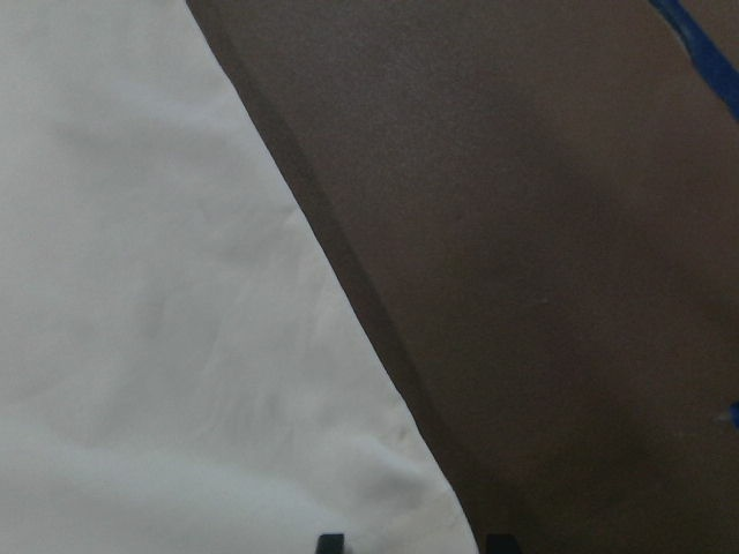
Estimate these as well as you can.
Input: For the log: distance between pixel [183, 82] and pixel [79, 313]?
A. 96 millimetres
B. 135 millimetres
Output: A
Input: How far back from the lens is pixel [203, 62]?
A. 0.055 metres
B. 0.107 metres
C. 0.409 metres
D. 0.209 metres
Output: D
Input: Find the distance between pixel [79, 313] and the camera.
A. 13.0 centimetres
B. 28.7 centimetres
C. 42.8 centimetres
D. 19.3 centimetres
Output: D
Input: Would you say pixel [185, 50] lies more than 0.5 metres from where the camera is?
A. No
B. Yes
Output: A
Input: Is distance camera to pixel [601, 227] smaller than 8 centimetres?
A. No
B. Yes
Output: A
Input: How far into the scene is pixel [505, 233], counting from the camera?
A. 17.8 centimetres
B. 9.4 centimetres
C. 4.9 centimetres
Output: A
